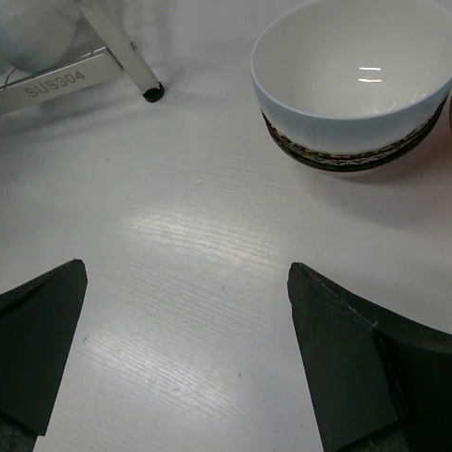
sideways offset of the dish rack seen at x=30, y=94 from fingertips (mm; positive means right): -164
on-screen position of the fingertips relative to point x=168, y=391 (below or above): above
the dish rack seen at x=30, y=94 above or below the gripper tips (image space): above
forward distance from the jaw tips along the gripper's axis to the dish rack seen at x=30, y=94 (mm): 252
